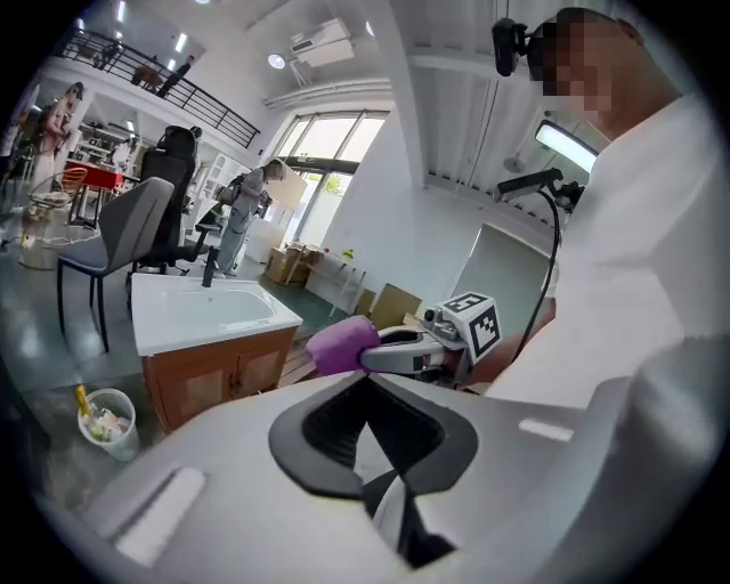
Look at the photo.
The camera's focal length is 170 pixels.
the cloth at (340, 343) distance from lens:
0.20 meters
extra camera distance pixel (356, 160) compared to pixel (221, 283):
2.73 meters
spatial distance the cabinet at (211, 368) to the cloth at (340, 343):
0.56 meters
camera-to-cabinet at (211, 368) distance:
0.43 meters
